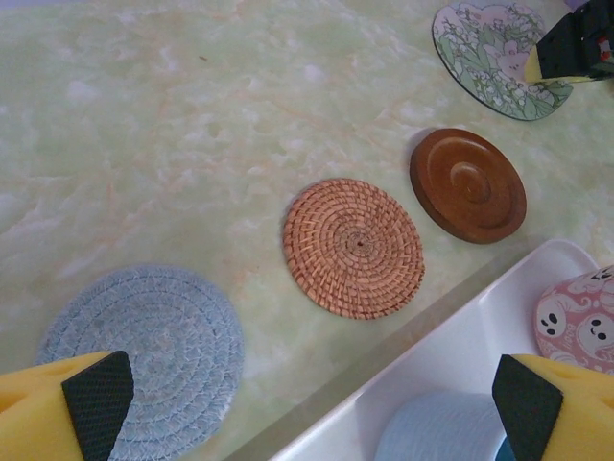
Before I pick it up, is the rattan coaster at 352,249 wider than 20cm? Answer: Nope.
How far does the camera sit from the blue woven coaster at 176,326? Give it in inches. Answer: 8.4in.
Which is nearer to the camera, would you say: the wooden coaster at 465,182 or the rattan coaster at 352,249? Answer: The rattan coaster.
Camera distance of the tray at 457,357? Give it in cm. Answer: 25.8cm.
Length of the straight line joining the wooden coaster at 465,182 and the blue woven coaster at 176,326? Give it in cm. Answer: 25.8cm.
